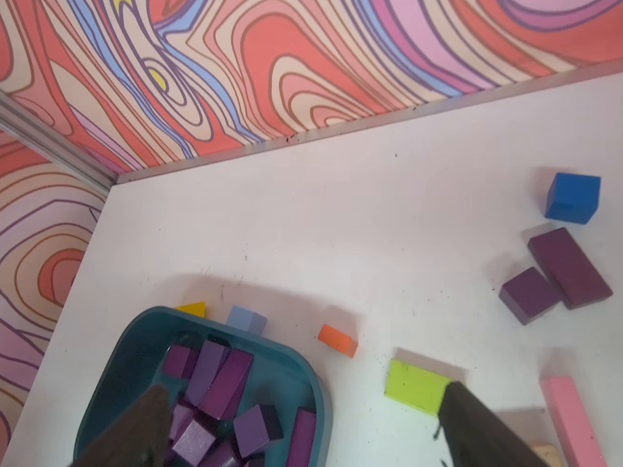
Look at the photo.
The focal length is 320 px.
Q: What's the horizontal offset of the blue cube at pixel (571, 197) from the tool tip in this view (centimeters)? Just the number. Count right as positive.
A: 22.9
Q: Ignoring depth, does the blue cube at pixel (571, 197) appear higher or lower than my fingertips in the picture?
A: Higher.
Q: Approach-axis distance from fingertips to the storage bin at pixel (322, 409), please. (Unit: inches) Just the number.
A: 3.7
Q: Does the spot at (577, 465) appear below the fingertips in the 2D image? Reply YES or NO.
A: YES.
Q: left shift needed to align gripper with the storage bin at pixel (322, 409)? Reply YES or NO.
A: NO.
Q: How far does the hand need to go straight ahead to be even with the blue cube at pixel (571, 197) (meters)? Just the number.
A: 0.192
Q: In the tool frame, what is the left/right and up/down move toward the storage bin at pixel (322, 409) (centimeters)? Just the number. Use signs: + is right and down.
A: (1.3, 14.0)
